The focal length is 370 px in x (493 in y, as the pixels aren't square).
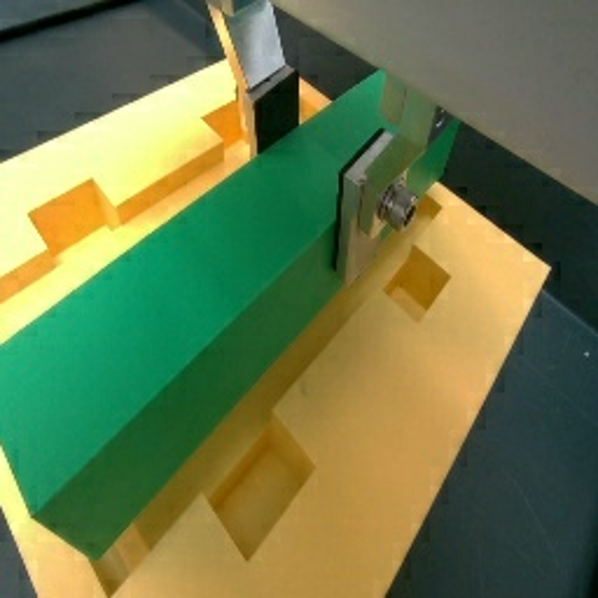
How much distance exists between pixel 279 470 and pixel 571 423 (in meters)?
0.179

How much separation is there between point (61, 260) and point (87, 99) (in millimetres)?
178

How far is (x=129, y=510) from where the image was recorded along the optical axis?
100 millimetres

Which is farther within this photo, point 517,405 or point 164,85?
point 164,85

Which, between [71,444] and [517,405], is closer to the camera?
[71,444]

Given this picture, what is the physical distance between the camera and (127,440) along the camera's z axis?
86 mm

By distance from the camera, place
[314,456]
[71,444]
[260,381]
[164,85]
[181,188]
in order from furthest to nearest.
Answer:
[164,85] → [181,188] → [260,381] → [314,456] → [71,444]

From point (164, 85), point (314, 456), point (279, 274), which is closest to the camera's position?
point (279, 274)

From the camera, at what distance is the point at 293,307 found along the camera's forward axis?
0.398ft

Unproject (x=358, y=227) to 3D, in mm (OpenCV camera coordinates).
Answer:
(21, -17, 117)

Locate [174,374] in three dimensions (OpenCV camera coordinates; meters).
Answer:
(-0.029, 0.014, 0.090)

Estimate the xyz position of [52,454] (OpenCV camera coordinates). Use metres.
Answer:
(-0.053, 0.026, 0.079)

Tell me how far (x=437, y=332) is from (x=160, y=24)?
395mm

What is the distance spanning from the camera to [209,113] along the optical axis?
22.9 centimetres

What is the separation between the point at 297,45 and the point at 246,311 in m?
0.277

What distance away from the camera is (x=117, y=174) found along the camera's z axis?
0.193m

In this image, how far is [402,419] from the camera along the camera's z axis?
141 millimetres

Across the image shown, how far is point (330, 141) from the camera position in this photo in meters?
0.140

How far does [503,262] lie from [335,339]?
102 millimetres

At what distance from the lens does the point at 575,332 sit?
0.243m

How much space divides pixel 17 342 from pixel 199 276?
0.153 ft

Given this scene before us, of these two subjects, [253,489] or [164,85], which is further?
[164,85]

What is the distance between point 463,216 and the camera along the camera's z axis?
204 mm
